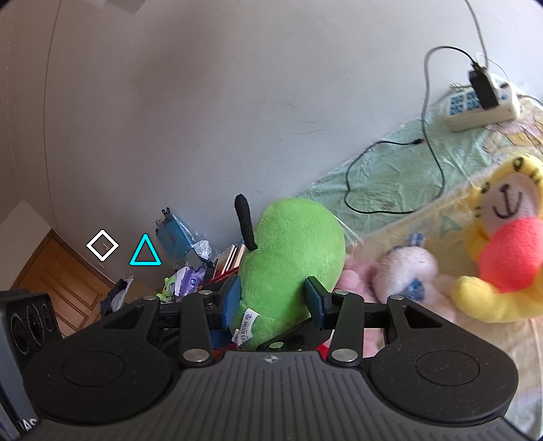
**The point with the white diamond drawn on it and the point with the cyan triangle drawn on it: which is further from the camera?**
point with the white diamond drawn on it

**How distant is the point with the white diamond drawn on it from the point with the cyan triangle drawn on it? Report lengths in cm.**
58.6

